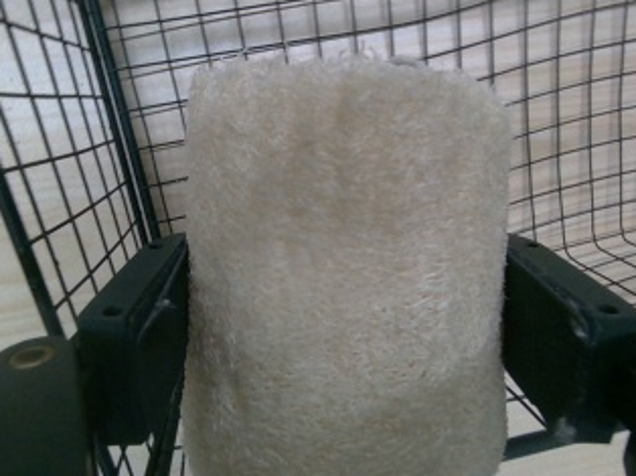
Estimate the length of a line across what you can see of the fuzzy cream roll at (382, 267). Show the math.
Actual size ≈ 5.7 cm
Opposite edges: (191, 265), (501, 269)
Size in pixels = √((501 - 191)² + (269 - 265)²) = 310 px
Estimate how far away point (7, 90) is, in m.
0.142
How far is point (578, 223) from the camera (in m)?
0.184
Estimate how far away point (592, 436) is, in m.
0.070
